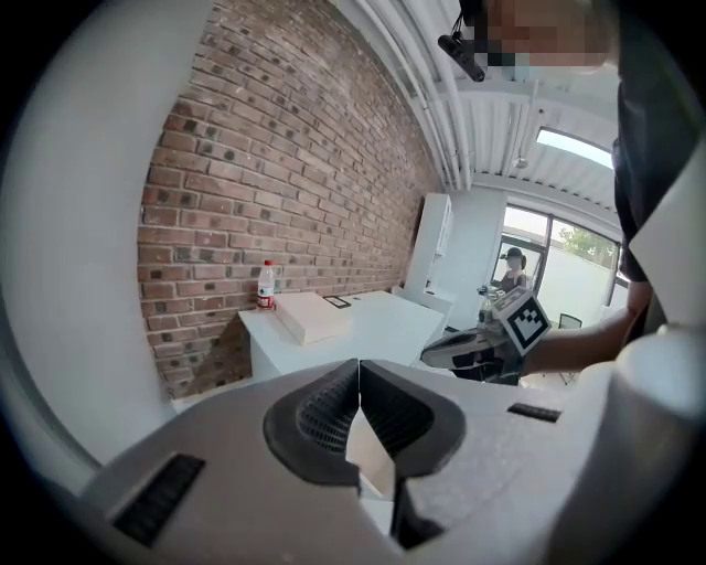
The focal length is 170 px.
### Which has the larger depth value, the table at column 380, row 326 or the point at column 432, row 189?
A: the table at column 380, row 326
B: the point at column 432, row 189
B

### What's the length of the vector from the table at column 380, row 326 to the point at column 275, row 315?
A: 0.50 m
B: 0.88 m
A

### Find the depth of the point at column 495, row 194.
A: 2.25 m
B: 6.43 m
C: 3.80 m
A

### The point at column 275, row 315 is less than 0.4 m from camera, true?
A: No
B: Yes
A

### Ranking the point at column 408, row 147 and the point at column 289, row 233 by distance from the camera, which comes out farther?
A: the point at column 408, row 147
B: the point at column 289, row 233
A

